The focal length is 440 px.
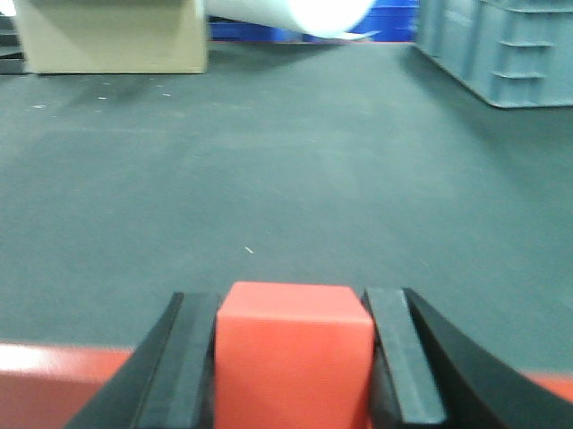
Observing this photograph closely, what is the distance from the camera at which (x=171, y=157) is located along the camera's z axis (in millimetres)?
759

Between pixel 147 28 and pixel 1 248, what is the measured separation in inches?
28.56

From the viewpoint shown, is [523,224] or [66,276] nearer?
[66,276]

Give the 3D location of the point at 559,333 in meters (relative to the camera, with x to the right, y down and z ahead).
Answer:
(0.257, 0.128, 0.425)

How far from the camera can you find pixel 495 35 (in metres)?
0.899

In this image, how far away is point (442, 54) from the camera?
3.731ft

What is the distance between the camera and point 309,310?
0.307ft

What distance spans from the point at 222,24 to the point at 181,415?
4.936 ft

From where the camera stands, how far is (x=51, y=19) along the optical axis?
3.505ft

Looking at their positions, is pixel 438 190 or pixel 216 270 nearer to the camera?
pixel 216 270

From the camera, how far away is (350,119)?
89.1cm

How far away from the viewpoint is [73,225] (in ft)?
1.933

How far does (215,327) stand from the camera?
0.091 m

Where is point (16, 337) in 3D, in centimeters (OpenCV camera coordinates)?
(-25.8, 13.2, 42.7)

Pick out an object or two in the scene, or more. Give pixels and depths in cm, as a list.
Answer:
- magnetic block [295,366]: 9.1 cm
- grey moulded plastic crate [497,46]: 89.1 cm

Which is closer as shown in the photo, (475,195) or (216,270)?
(216,270)

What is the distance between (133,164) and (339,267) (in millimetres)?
411

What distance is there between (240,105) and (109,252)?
519 mm
